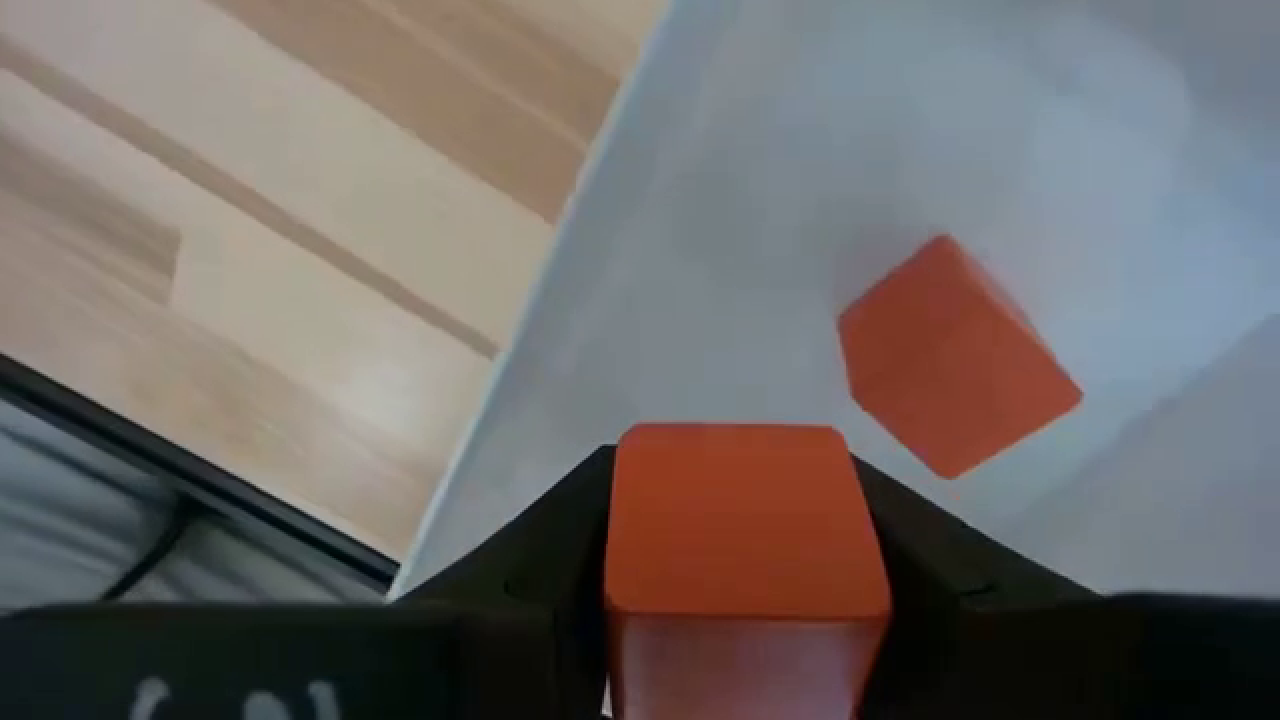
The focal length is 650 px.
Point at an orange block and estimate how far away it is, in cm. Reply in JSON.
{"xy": [963, 383], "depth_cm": 11.6}
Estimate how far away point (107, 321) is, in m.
0.185
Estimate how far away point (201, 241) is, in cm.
16.5
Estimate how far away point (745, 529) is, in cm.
7.3
